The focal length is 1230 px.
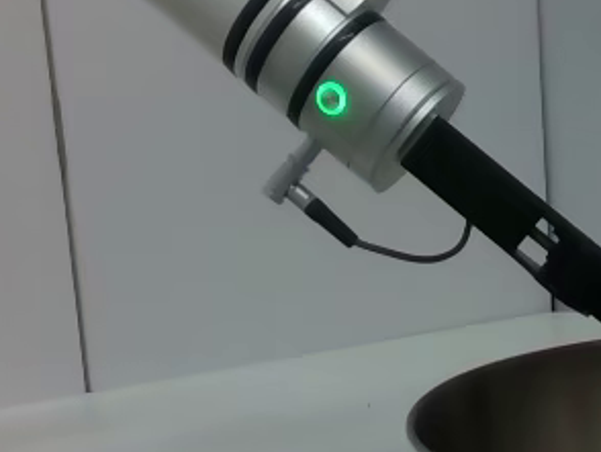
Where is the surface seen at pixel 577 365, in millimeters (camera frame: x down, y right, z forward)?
(57, 113, 497)

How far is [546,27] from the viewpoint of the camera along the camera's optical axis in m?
1.035

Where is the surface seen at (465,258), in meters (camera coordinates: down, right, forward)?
(0.027, 0.137, 1.027)

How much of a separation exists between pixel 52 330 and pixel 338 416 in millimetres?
237

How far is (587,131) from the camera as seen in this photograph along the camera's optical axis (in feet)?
3.285

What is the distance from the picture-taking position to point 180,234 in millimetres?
936

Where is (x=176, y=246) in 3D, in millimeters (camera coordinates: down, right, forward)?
(15, -91, 936)

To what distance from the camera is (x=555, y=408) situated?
0.491 metres

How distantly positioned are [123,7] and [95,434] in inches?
12.00

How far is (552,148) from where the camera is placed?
105.1cm

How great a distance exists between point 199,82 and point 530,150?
11.59 inches

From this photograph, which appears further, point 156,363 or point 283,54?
point 156,363

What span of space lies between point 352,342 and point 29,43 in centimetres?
33.1

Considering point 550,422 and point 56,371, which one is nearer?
point 550,422

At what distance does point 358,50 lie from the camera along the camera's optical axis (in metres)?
0.507

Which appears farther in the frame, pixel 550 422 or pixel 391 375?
pixel 391 375

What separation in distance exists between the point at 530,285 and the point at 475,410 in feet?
1.963

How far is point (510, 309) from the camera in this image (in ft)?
3.434

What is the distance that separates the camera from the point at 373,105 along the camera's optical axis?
50.3 cm

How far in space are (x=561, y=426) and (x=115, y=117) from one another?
0.507 meters

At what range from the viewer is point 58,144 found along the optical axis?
90.1cm
